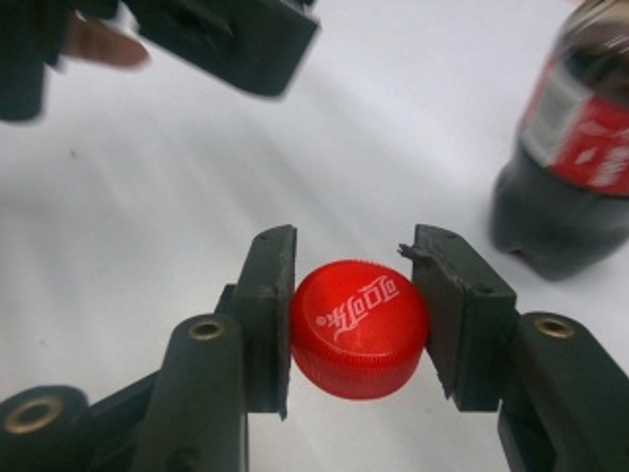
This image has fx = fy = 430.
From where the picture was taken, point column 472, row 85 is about 11.5 in away.
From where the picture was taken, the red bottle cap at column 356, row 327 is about 3.3 in away.
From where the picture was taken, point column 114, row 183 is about 9.9 in away.
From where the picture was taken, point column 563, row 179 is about 6.3 in away.
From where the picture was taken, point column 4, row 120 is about 6.8 in away.
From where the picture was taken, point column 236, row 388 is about 2.2 in away.
